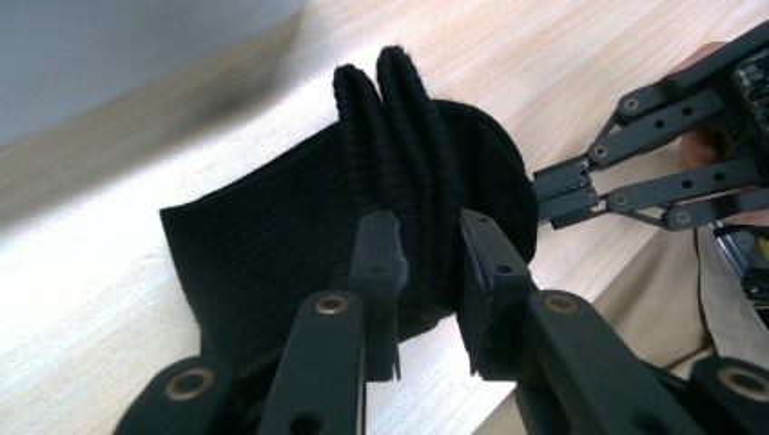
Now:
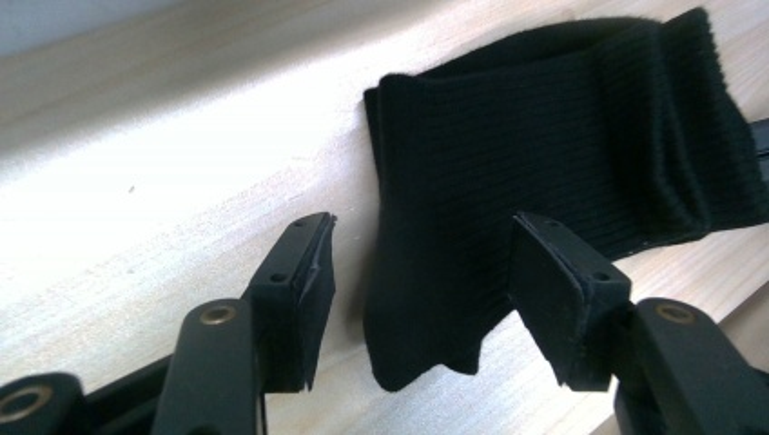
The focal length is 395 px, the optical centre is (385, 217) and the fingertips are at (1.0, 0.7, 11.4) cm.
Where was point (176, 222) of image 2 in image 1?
[36, 331]
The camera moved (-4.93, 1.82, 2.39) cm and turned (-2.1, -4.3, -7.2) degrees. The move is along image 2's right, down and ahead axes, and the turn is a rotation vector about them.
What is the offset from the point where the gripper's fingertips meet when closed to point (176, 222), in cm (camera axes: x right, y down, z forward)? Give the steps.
In image 1: (36, 331)
Lens distortion: small
Without the rotation = (36, 331) rotated by (2.1, 4.3, 7.2) degrees = (78, 269)
Shift in x = 78 − 176 = -98 px
Pixels from centre = 78 − 385 = -307 px
Depth = (focal length × move right − pixels from centre × move ahead) ÷ shift = (395 × (-4.93) − (-307) × 2.39) ÷ (-98) = (-1947.35 − (-733.73)) ÷ (-98) = -1213.62 ÷ (-98) = 12.4 cm
Right of the camera = (x − centre x) × depth ÷ focal length = (176 − 385) × 12.4 ÷ 395 = -6.6 cm
Down from the camera = (y − centre y) × depth ÷ focal length = (222 − 217) × 12.4 ÷ 395 = 0.2 cm
From the fingertips = (right, down, depth) − fingertips = (-6.6, 0.2, 12.4) − (1.0, 0.7, 11.4) = (-7.6, -0.5, 1.0) cm
Is that point where the fingertips would close? no
